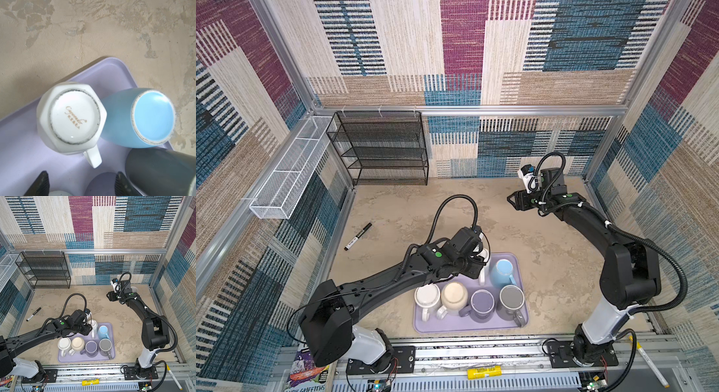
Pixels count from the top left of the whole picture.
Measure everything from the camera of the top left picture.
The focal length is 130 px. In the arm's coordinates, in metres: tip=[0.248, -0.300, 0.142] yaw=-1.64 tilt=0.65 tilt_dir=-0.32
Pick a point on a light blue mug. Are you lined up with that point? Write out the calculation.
Light blue mug: at (135, 118)
Spot straight below the gripper: (67, 151)
Offset right in the image ≈ 0.062 m
Offset up in the image ≈ 0.044 m
Image right, in the arm's axes = (cos(yaw), sin(yaw)) = (cos(-1.64), sin(-1.64)) = (-0.069, -0.998)
Image up, in the arm's axes = (-sin(yaw), cos(yaw)) = (0.998, -0.069)
Move = offset right * image right + offset up * image up = 0.062 * (-0.069, -0.998) + 0.044 * (0.998, -0.069) = (0.040, -0.065) m
New position = tip + move = (0.248, -0.300) + (0.040, -0.065) = (0.288, -0.365) m
Distance to move = sqrt(0.040^2 + (-0.065)^2) = 0.076 m
Lined up (within 0.02 m)? 0.076 >= 0.02, so no
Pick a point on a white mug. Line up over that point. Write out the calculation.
White mug: at (71, 119)
Spot straight below the gripper: (67, 151)
Offset right in the image ≈ -0.007 m (as if seen from straight overhead; perspective puts the point's pixel right of the landing spot)
Offset up in the image ≈ 0.043 m
Image right, in the arm's axes = (cos(yaw), sin(yaw)) = (cos(-1.64), sin(-1.64)) = (-0.069, -0.998)
Image up, in the arm's axes = (-sin(yaw), cos(yaw)) = (0.998, -0.069)
Move = offset right * image right + offset up * image up = -0.007 * (-0.069, -0.998) + 0.043 * (0.998, -0.069) = (0.043, 0.004) m
New position = tip + move = (0.248, -0.300) + (0.043, 0.004) = (0.291, -0.296) m
Distance to move = sqrt(0.043^2 + 0.004^2) = 0.043 m
Already lined up (within 0.02 m)? 0.043 >= 0.02, so no
